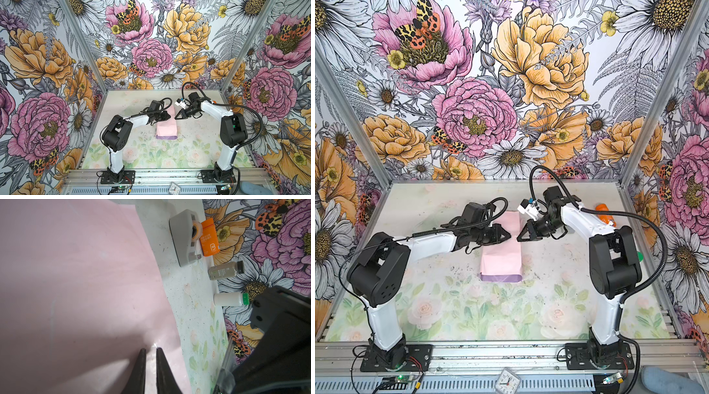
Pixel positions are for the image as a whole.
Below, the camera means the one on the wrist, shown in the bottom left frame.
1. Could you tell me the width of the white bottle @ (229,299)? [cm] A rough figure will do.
5cm.
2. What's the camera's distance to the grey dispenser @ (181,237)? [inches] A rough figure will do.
11in.
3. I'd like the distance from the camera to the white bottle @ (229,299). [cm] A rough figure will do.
42cm.
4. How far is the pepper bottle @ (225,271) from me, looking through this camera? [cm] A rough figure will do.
40cm.
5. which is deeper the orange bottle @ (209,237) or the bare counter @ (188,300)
The orange bottle.
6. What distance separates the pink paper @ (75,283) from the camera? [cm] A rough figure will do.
6cm.
